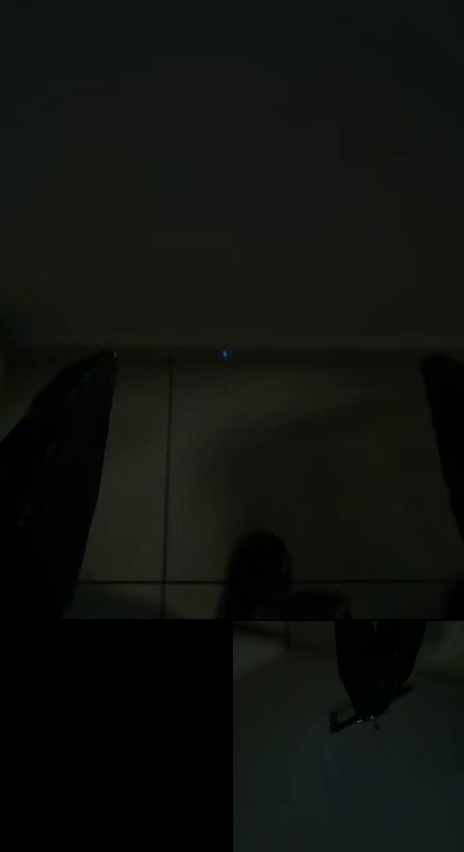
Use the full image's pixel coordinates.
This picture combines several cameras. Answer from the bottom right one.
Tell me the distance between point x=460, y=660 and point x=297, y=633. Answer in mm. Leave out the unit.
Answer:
763
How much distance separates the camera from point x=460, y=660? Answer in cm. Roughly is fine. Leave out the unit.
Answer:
86
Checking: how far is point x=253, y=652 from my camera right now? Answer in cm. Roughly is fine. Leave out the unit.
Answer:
85
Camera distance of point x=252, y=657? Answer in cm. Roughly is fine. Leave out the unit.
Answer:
85
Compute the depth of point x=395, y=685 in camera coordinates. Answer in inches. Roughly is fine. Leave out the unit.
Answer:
3
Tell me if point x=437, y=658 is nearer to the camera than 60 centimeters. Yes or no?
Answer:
no
